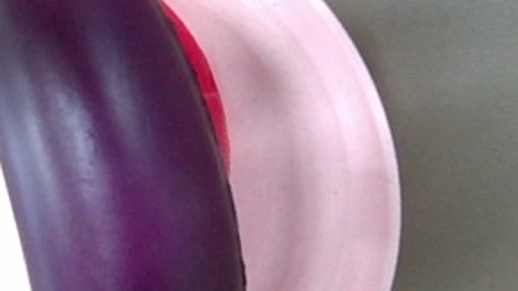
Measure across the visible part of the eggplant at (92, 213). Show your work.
Real size ≈ 4.0 cm
Edges: (18, 227), (229, 189)
Size in the image = √((229 - 18)² + (227 - 189)²) = 214 px
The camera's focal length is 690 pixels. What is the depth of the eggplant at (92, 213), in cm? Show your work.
Distance from the camera = focal length × real size / size in the image = 690 × 4.0 / 214 = 12.9 cm
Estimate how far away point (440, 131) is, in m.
0.215
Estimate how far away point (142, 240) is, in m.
0.119
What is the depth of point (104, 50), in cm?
12.0
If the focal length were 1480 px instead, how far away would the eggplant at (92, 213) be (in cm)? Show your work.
Distance from the camera = focal length × real size / size in the image = 1480 × 4.0 / 214 = 27.7 cm
